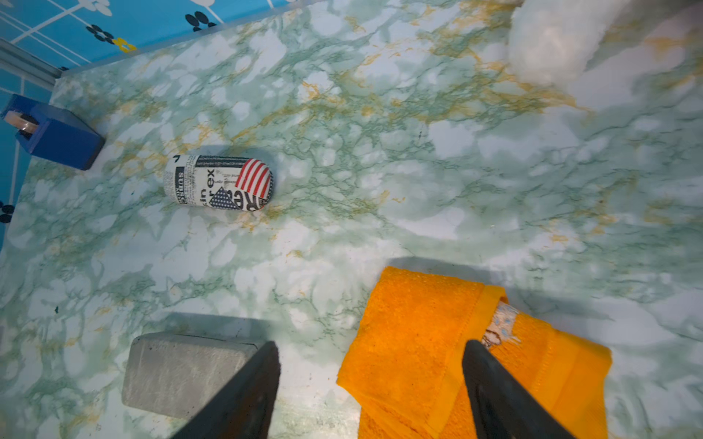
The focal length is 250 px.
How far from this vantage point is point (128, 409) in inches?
11.52

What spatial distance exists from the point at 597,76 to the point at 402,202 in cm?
21.8

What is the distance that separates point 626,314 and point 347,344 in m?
0.236

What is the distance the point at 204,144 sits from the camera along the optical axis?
0.356 meters

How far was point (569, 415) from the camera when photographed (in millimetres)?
171

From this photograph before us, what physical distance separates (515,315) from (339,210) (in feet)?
0.614

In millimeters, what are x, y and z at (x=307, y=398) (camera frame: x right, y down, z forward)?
(-58, 171, 244)

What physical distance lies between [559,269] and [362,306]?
180 mm

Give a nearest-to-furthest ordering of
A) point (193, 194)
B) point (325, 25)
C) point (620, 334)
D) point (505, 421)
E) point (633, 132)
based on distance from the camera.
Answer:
1. point (505, 421)
2. point (620, 334)
3. point (633, 132)
4. point (193, 194)
5. point (325, 25)

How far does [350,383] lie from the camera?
215mm

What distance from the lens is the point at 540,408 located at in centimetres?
6.0

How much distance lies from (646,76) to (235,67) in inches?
19.40

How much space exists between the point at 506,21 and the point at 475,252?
24.5cm

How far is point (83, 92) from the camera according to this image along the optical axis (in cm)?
47.8

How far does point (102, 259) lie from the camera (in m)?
0.360

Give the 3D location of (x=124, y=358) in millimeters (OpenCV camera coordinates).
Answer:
(-306, 169, 311)

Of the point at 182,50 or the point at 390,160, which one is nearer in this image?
the point at 390,160

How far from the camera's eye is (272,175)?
30.0 centimetres

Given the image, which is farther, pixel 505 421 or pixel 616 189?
pixel 616 189

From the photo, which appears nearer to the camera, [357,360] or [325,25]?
[357,360]

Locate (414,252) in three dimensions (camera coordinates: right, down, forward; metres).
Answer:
(0.050, 0.035, 0.248)

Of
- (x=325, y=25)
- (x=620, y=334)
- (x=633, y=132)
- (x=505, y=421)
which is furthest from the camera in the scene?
(x=325, y=25)

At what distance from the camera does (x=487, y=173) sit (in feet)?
0.806
